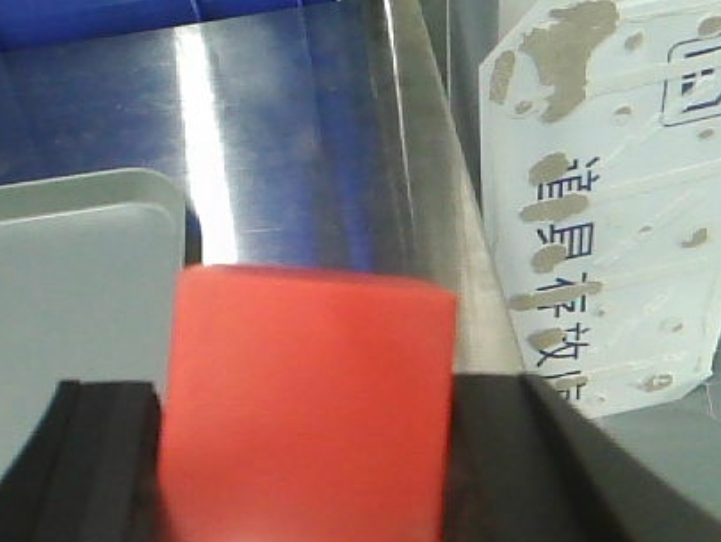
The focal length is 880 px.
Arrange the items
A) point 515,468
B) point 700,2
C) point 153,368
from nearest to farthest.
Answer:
point 515,468, point 153,368, point 700,2

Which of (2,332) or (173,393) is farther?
(2,332)

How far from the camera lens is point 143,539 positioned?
95 millimetres

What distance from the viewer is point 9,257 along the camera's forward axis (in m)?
0.40

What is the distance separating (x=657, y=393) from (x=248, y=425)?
4.005ft

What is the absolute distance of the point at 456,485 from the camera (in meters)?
0.10

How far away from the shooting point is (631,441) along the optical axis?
125.4 centimetres

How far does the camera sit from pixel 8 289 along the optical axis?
39.1 cm

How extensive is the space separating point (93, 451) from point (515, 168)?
0.83 m

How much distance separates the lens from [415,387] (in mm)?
101

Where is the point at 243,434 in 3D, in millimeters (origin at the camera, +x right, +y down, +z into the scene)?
(-13, 18, 101)

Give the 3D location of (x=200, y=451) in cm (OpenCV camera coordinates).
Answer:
(-1.8, 2.1, 10.1)

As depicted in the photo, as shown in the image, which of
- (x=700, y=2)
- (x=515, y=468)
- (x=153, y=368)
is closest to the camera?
(x=515, y=468)

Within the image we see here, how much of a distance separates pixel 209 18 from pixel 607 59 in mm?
436

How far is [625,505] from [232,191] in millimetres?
351

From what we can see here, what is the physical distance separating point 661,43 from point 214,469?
0.82 m

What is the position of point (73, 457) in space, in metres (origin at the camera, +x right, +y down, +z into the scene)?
(-0.031, 0.020, 0.095)

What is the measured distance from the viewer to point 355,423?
0.10 m

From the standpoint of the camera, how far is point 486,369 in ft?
1.12

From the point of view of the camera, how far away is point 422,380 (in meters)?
0.10

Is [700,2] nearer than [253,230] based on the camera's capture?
No

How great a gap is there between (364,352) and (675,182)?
92.4 cm

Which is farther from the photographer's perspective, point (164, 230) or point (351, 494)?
point (164, 230)
